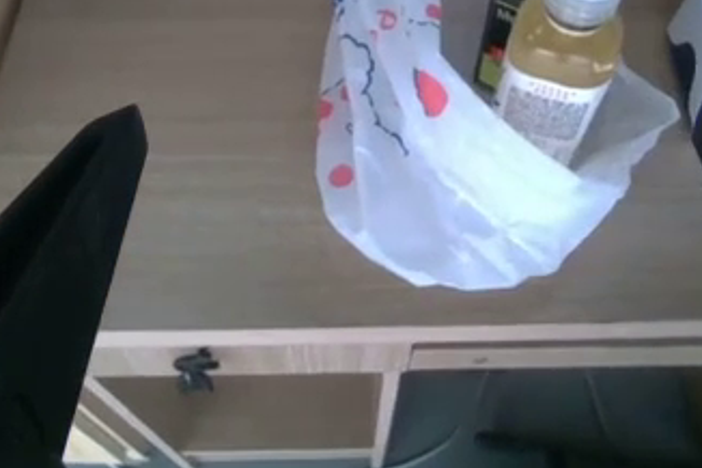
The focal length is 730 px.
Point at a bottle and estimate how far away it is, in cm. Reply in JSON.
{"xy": [569, 31], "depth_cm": 38.1}
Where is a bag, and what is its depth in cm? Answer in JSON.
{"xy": [459, 208], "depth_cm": 41.6}
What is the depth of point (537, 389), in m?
1.115
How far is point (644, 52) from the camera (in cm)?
56.9
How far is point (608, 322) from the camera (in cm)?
44.8
